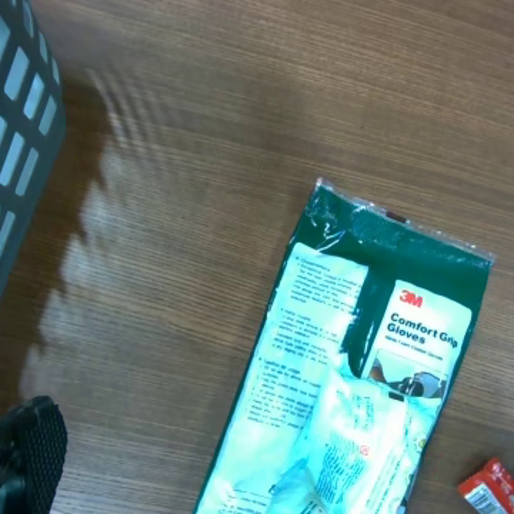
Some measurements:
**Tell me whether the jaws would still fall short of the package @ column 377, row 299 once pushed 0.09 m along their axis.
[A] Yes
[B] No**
A

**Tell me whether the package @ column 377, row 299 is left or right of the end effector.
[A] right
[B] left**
A

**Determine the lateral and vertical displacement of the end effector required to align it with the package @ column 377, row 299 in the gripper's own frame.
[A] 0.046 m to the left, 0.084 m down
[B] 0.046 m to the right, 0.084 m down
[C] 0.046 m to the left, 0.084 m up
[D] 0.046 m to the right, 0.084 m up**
B

